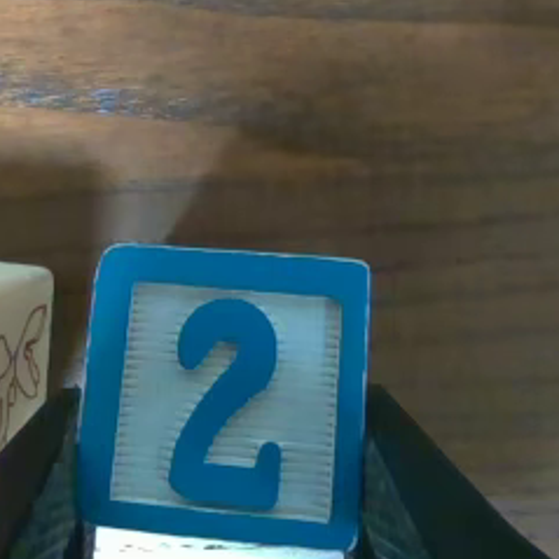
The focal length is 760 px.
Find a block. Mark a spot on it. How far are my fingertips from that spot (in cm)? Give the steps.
Where the fingertips would meet: pixel (204, 449), depth ≈ 9.5 cm
Block: pixel (221, 422), depth ≈ 7.9 cm
Ahead = object depth - fingertip depth = 7.9 - 9.5 = -1.6 cm
Right of the fingertips ≈ 0.2 cm
Down from the fingertips ≈ -0.9 cm
Total distance = sqrt(ahead^2 + right^2 + down^2) = sqrt((-1.6)^2 + 0.2^2 + (-0.9)^2) = 1.8 cm
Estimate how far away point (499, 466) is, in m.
0.108
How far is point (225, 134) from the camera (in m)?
0.114
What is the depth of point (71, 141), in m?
0.118
